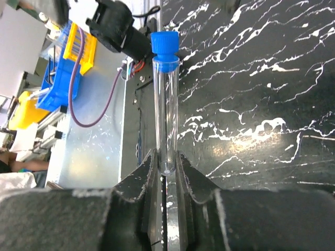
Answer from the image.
Input: Who's closer to the camera, point x=201, y=148 or the blue cap at x=165, y=43?
Output: blue cap at x=165, y=43
Input: Which is at a greater distance from the camera, point x=176, y=207 or point x=23, y=205?
Output: point x=176, y=207
Input: Estimate the camera's range to point x=122, y=108. In mm, please.
Output: 517
Input: How far is point x=239, y=73 from me, looking through this camera in mm?
Output: 319
Input: Quick check: how far is the blue cap at x=165, y=43 from point x=317, y=171 in mm?
Output: 222
Input: I'd like the distance from the camera to point x=154, y=40. In mm, please.
Output: 91
